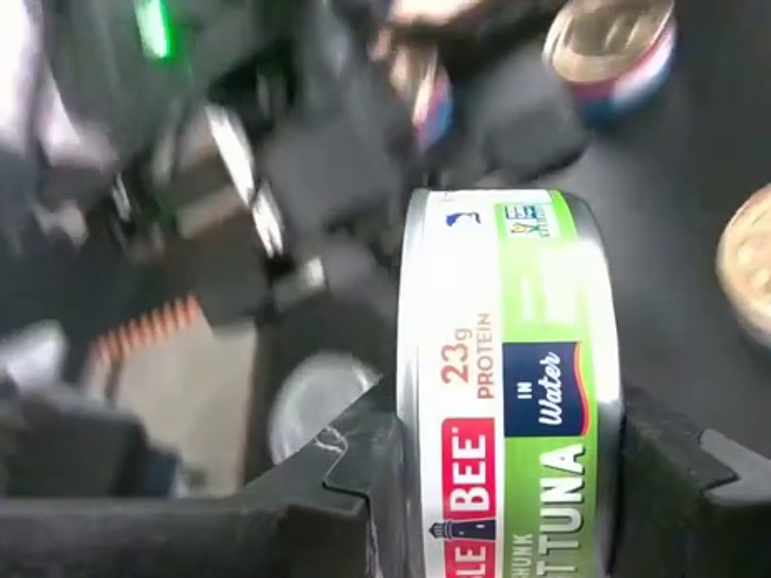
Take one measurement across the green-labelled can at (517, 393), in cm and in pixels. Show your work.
Physical size ≈ 3.3 cm
Endpoints: (397, 393), (622, 393)
Size in the image = 622 − 397 = 225 px
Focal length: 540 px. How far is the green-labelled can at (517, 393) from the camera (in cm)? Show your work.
Depth = focal length × physical size ÷ size in the image = 540 × 3.3 ÷ 225 = 7.9 cm
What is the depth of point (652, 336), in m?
0.316
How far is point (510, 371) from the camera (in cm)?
7.9
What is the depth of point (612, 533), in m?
0.083
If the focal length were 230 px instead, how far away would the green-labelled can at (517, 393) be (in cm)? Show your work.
Depth = focal length × physical size ÷ size in the image = 230 × 3.3 ÷ 225 = 3.4 cm
